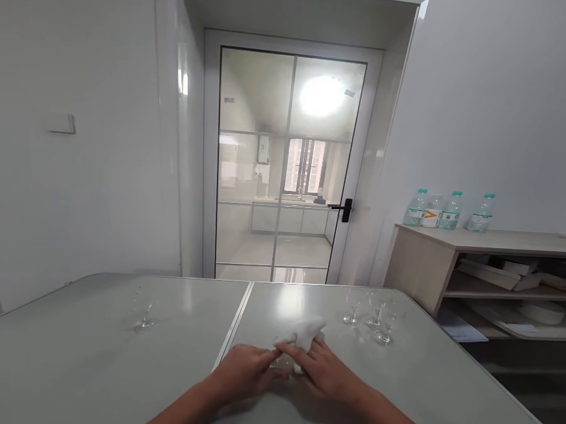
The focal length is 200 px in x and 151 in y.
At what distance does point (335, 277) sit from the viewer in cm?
116.5

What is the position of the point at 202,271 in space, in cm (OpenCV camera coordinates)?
(-48.1, 47.6, 120.3)

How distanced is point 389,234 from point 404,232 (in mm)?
87

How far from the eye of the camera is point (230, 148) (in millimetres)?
3013

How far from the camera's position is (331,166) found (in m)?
3.390

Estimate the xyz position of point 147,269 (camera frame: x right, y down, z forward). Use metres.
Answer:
(-0.635, 0.362, 0.964)

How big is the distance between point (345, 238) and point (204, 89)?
1.196 meters

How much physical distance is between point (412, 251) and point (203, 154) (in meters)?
1.121

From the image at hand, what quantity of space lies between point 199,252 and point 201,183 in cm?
52.3

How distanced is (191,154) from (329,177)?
2850 mm

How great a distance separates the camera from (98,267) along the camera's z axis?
3.199 feet

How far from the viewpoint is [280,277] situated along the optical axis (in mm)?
4090

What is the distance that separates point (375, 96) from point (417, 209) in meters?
0.701

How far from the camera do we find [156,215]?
2.918ft

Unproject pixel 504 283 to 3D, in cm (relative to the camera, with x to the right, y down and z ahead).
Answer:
(82.0, 35.3, 66.4)

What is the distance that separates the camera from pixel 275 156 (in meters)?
3.139

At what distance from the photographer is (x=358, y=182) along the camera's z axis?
100.2 centimetres

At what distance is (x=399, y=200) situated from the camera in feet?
2.717
